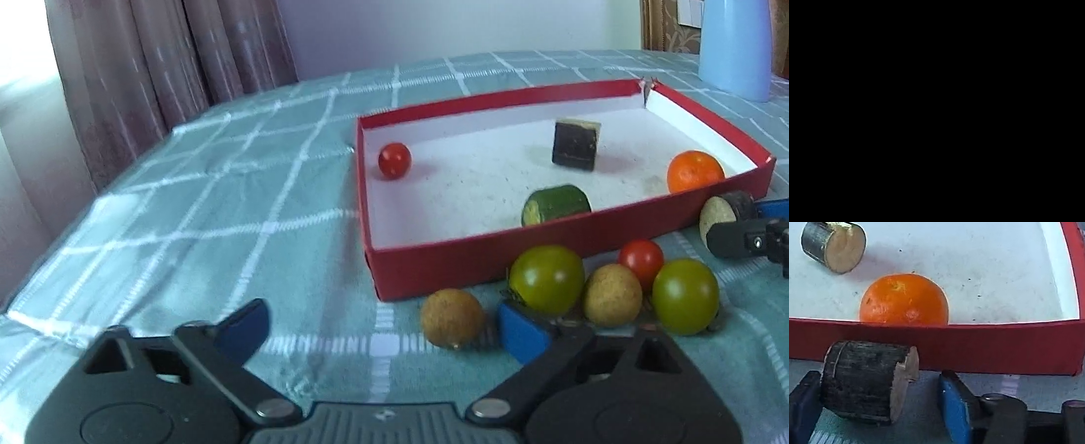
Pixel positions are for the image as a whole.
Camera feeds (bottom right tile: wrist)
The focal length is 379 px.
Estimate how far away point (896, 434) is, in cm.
15.8
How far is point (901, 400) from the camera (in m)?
0.156
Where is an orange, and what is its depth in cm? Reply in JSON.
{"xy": [905, 301], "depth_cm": 18.1}
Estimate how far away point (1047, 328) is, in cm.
14.9
